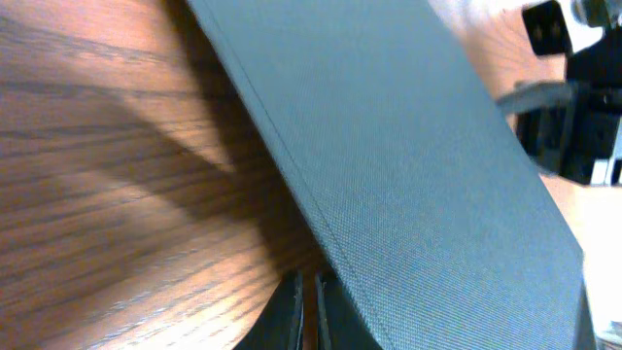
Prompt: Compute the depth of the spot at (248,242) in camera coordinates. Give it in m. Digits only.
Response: 0.134

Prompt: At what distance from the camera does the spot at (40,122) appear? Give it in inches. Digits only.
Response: 3.6

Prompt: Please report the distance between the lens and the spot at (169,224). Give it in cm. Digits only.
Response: 11.3

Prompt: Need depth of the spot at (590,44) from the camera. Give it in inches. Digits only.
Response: 8.0

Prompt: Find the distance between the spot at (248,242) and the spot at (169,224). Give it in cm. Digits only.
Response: 3.4

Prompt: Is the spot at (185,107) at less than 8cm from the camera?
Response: No

